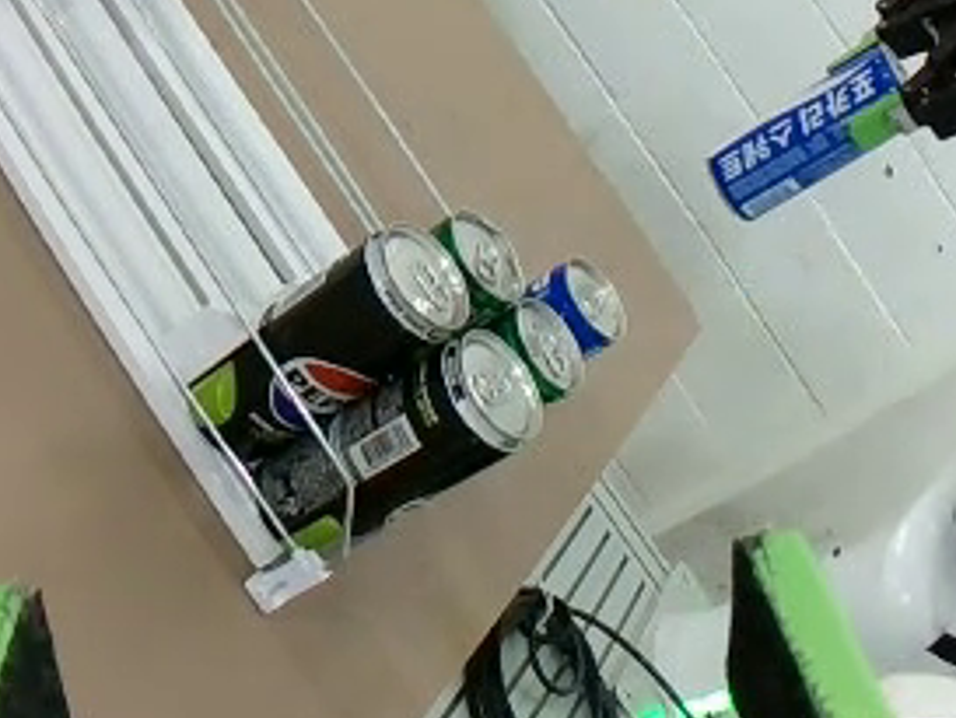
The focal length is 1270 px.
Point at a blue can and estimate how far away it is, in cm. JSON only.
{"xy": [579, 292], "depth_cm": 67.0}
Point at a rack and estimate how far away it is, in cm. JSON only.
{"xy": [127, 134], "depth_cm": 67.5}
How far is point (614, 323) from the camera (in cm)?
67.5
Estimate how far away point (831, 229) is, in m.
2.049
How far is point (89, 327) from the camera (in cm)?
58.1
